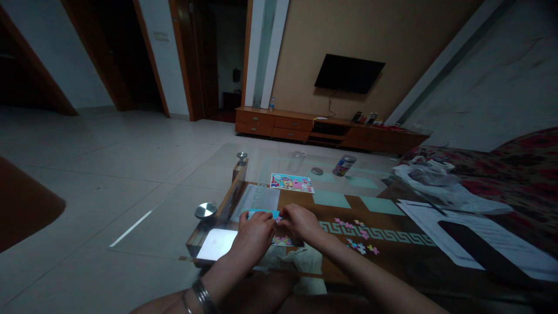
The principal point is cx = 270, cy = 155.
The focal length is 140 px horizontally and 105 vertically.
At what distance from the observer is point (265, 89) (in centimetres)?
171.9

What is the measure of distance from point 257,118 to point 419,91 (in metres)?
1.929

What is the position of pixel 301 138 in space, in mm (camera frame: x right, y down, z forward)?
(406, -286, 1766)

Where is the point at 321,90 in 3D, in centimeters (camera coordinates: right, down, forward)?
(66.8, -109.6, 175.5)

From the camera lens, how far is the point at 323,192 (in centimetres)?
48.1

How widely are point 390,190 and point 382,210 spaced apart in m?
0.401

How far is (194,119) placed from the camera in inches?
84.94

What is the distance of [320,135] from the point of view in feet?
5.713

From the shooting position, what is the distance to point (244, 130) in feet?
5.754

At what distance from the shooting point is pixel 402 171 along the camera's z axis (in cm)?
67.3

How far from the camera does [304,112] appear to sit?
1.916 metres

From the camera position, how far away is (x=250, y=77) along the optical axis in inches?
64.45

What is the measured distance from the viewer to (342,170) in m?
0.576

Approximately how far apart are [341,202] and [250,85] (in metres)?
1.901

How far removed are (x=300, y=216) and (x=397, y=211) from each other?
399 millimetres

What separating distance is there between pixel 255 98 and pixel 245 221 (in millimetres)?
1905

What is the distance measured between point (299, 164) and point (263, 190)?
0.412m

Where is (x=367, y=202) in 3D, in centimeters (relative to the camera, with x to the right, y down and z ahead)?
(33.8, 21.8, 46.8)
